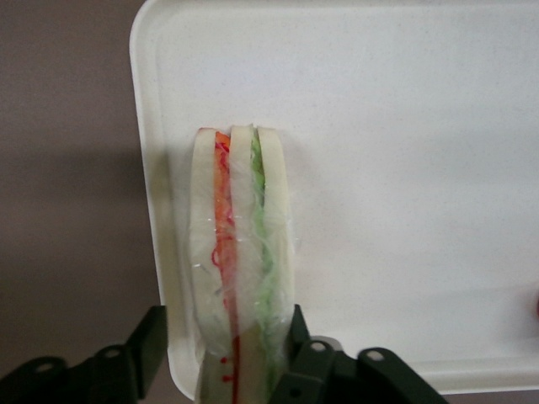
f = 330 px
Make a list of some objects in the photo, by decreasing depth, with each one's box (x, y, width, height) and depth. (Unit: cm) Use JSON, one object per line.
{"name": "white tray", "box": [131, 0, 408, 396], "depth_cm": 19.9}
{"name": "wrapped sandwich", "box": [189, 126, 104, 278], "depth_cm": 13.0}

